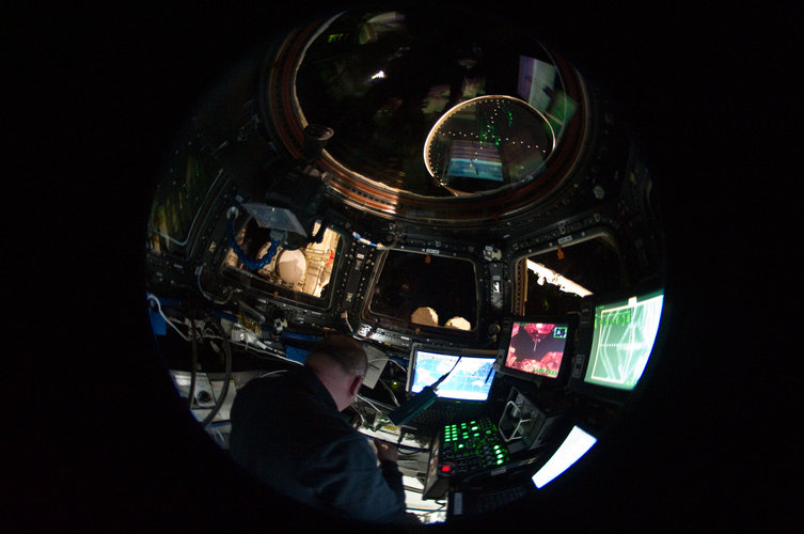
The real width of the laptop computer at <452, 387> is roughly 0.364 m.
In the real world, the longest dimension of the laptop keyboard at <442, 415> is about 0.284 m.
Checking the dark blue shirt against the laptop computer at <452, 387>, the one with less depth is the dark blue shirt.
